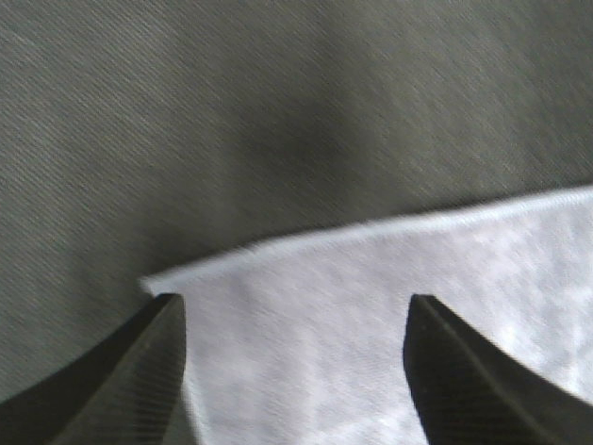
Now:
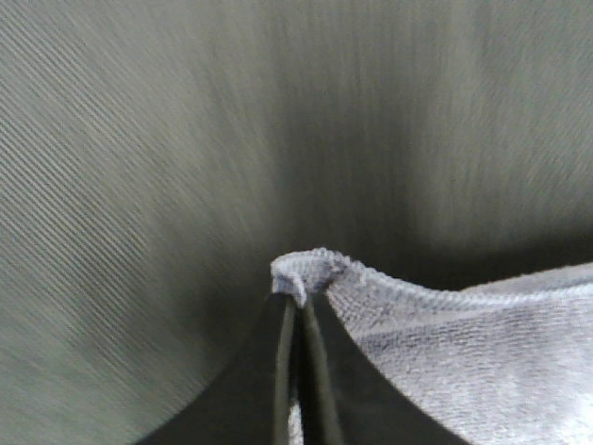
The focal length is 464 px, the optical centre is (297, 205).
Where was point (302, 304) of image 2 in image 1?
on the gripper
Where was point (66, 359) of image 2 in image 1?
out of view
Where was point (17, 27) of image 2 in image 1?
out of view
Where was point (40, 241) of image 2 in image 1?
out of view
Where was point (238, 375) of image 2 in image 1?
on the gripper
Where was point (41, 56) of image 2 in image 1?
out of view
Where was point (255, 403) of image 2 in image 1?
on the gripper
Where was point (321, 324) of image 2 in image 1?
on the gripper
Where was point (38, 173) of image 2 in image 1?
out of view
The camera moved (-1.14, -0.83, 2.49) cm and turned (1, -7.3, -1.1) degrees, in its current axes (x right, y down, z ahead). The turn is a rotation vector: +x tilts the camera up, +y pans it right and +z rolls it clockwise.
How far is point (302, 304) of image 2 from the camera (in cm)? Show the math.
In image 1: it moves with the camera, so can't triangulate
Depth ≈ 10.8 cm
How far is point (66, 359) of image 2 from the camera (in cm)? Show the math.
In image 1: out of view, so can't triangulate
Depth ≈ 16.5 cm
